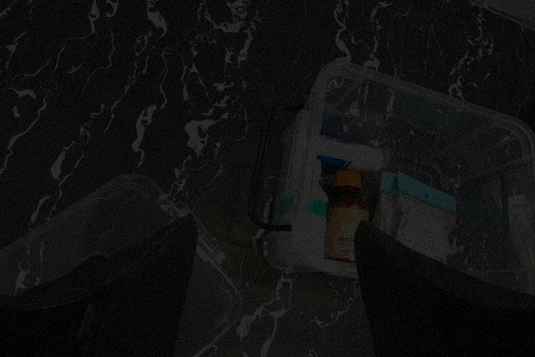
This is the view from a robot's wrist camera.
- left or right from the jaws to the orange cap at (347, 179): right
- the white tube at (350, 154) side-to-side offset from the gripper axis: right: 7.6 cm
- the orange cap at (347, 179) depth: 34.8 cm
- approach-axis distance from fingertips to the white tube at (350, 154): 17.4 cm
